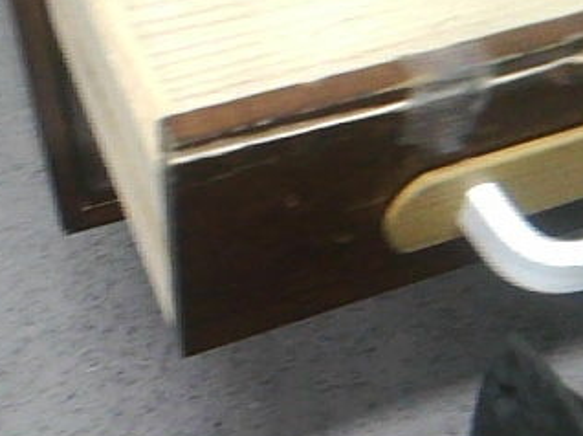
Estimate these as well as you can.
Q1. Depth comparison between the point at (367, 396) and the point at (286, 246): which is farther?
A1. the point at (367, 396)

Q2. Depth comparison between the point at (11, 288) and the point at (231, 207): which is farther?
A2. the point at (11, 288)

Q3. Is the camera more than 29 cm away from the point at (239, 158)? Reply YES or NO.
A3. NO

Q4. Now find how far the point at (231, 207) is from the point at (11, 288). A rough figure will do.
A4. around 22 cm

Q5. i need the depth for the point at (189, 141)
A rough figure will do.
A5. around 19 cm

Q6. From the camera, how far is the point at (338, 145)? A rough figure will do.
A6. around 20 cm

